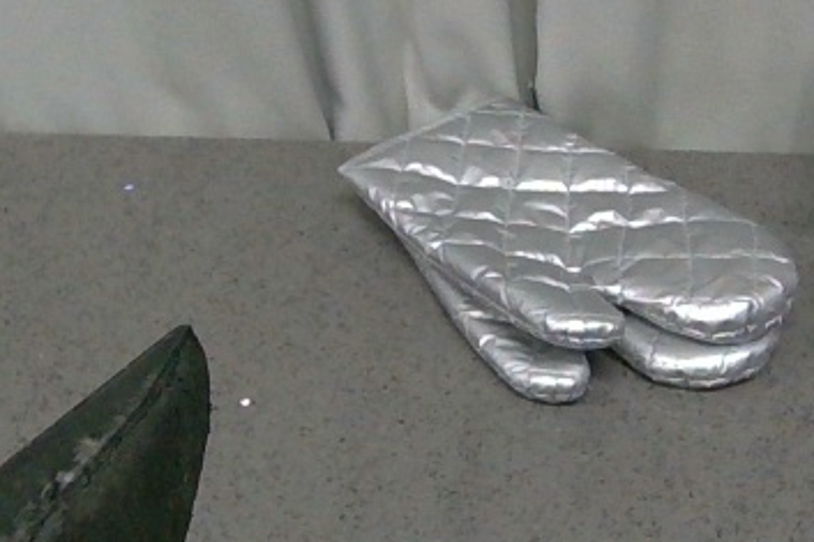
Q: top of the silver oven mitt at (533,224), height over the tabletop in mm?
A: 50 millimetres
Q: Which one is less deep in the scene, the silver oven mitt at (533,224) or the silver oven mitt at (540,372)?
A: The silver oven mitt at (540,372)
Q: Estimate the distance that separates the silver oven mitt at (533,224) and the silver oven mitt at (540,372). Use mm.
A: 108 millimetres
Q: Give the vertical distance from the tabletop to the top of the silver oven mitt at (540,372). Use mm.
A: 22 millimetres
